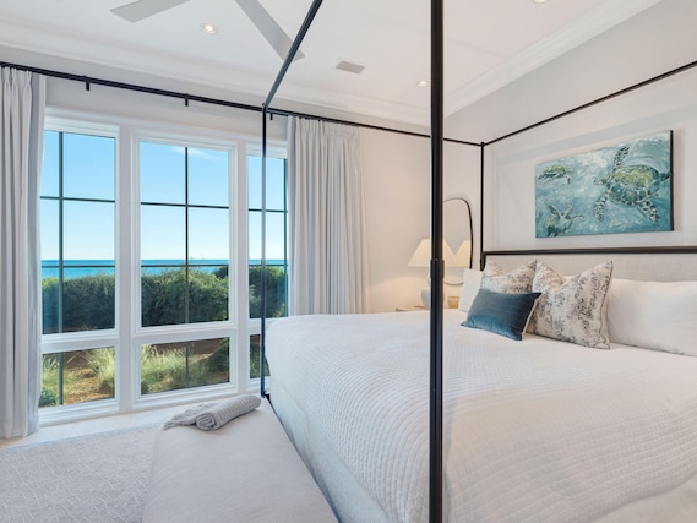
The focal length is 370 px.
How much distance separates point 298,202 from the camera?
10.4ft

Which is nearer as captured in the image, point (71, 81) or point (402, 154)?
point (71, 81)

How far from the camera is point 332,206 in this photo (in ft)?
10.9

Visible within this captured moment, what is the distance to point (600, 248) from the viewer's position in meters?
2.34

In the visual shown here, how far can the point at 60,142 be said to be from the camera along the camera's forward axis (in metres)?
2.73

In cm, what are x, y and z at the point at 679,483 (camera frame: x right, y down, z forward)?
(94, 63, 106)

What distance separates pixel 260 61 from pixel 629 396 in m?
3.06

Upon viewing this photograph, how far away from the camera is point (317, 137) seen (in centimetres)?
328

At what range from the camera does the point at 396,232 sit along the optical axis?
377cm

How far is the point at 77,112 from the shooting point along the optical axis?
2.61 meters

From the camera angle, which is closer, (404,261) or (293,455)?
(293,455)

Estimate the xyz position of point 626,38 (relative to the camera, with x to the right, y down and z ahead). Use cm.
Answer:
(169, -136, 227)

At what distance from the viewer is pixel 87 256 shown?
2.81 m

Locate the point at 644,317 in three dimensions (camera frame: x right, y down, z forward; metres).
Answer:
(1.42, 0.27, 1.78)

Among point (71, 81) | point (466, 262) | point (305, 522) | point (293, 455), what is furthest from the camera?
point (466, 262)

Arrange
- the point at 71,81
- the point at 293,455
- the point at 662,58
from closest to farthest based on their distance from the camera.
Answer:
the point at 293,455 < the point at 662,58 < the point at 71,81

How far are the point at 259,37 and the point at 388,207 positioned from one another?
1.84 meters

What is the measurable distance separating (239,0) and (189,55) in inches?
31.9

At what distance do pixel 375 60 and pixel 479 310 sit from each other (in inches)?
81.1

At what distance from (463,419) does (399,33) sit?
2539mm

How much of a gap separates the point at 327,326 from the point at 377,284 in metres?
1.70

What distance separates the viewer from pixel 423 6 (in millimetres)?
2255

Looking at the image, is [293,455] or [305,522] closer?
[305,522]
